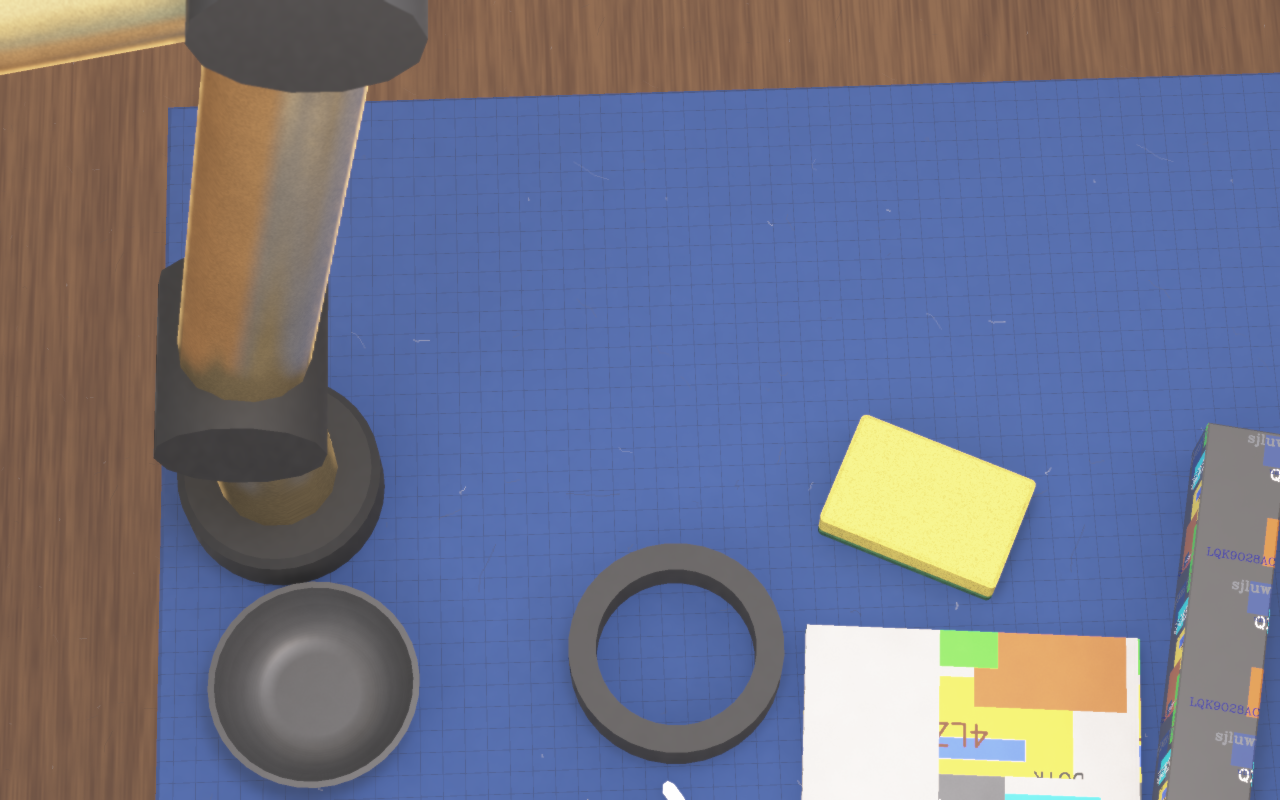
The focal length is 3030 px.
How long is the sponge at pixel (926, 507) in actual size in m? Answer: 0.09 m.
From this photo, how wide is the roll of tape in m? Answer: 0.10 m.
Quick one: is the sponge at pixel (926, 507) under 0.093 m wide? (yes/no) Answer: Yes.
